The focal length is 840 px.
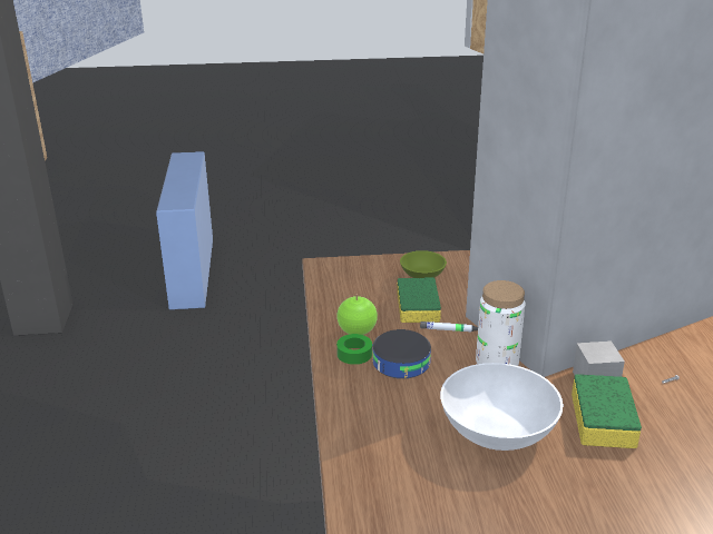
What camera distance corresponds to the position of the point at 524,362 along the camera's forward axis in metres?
1.235

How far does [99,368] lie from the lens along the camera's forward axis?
99.95 inches

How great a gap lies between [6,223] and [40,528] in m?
0.967

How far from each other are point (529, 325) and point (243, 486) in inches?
44.93

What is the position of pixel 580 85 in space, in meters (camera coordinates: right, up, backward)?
(0.268, 0.217, -1.001)

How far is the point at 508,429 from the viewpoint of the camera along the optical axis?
1.101 meters

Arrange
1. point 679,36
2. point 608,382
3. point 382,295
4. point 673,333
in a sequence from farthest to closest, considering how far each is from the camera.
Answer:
point 382,295
point 673,333
point 608,382
point 679,36

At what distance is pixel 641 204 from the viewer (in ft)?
3.764

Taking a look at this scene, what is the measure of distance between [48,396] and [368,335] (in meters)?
1.462

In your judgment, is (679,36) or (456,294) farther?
(456,294)

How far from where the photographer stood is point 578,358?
119.1 centimetres

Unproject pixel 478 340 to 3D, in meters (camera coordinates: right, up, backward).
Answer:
(0.176, -0.107, -1.213)

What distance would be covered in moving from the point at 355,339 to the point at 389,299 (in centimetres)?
15.3

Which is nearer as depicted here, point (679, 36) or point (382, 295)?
point (679, 36)

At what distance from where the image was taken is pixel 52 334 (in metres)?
2.706

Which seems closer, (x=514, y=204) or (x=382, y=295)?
(x=514, y=204)

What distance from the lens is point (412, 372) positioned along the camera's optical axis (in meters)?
1.199

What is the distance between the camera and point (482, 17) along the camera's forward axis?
1.157m

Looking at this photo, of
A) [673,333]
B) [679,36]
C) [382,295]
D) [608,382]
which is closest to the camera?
[679,36]

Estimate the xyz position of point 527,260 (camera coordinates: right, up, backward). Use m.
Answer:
(0.239, 0.009, -1.169)

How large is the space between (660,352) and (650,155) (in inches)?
12.68

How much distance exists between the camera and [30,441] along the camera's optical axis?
2.251 meters

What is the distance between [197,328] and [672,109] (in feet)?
6.314
